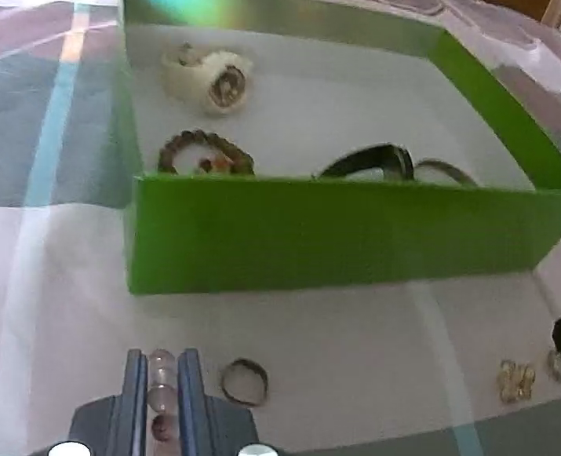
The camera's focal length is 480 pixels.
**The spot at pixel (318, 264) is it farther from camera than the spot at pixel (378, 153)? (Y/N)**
N

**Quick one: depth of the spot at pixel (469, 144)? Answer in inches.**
14.8 inches

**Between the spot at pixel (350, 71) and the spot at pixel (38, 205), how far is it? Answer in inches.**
10.9 inches

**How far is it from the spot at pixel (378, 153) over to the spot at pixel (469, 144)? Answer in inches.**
4.9 inches

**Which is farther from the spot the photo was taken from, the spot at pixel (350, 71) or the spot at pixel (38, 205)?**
the spot at pixel (350, 71)

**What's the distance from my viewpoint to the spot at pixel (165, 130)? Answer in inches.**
11.6 inches

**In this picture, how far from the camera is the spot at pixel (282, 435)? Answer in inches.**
7.4 inches

